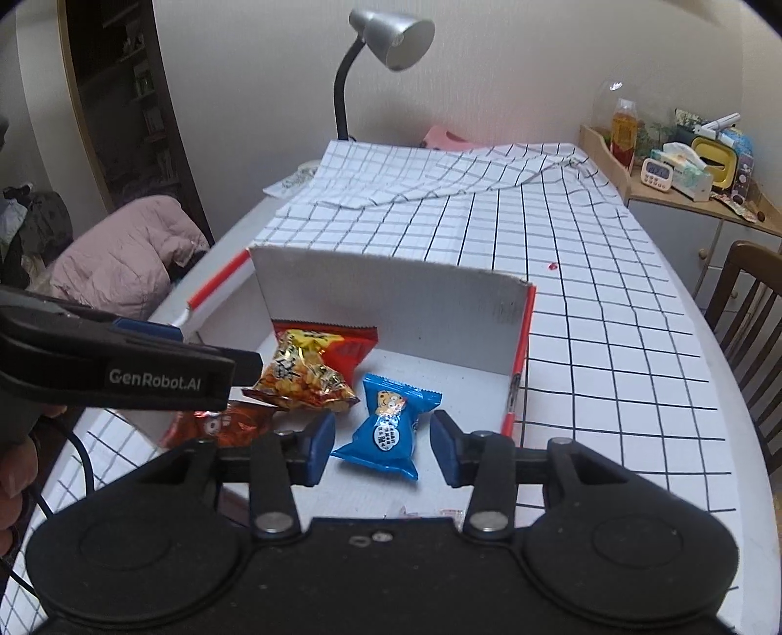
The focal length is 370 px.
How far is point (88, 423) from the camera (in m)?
0.328
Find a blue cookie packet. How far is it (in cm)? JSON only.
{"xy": [384, 442], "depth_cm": 26.3}
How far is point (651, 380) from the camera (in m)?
0.300
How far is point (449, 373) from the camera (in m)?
0.343
